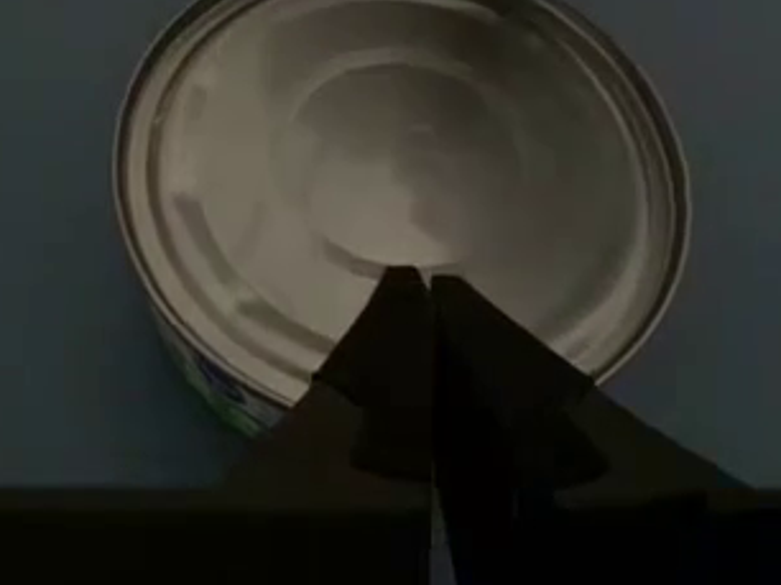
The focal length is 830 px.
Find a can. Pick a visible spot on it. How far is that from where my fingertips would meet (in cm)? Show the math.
Where the fingertips would meet: pixel (431, 323), depth ≈ 11.0 cm
Can: pixel (386, 111), depth ≈ 13.4 cm
Ahead = object depth − fingertip depth = 13.4 − 11.0 = 2.4 cm
Right of the fingertips ≈ -0.5 cm
Down from the fingertips ≈ -3.0 cm
Straight-line distance = √(ahead² + right² + down²) = √(2.4² + (-0.5)² + (-3.0)²) = 3.9 cm
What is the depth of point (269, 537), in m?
0.036
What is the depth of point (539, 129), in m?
0.133
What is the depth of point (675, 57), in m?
0.172
